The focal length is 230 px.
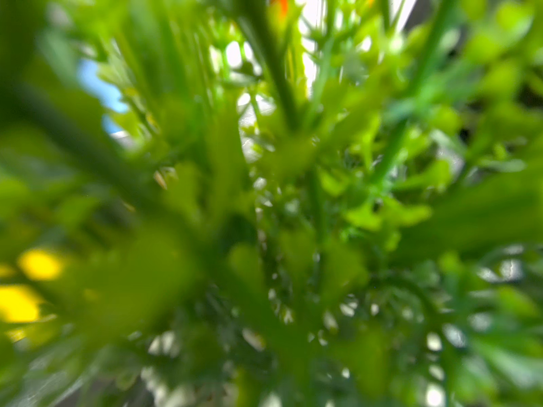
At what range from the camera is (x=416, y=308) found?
7.9 cm

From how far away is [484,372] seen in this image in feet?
0.20

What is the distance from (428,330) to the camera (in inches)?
2.88

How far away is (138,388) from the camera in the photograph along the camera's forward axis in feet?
0.28

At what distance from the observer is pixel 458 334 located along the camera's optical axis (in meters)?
0.07

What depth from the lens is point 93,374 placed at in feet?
0.26

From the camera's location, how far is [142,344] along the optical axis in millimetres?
80

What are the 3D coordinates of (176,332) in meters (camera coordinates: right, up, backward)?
(-0.031, -0.040, -0.077)

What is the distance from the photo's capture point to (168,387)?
3.12 inches

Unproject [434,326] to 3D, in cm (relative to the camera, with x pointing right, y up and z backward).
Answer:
(5.4, -3.8, -7.2)

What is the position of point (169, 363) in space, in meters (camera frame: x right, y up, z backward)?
(-0.034, -0.050, -0.079)
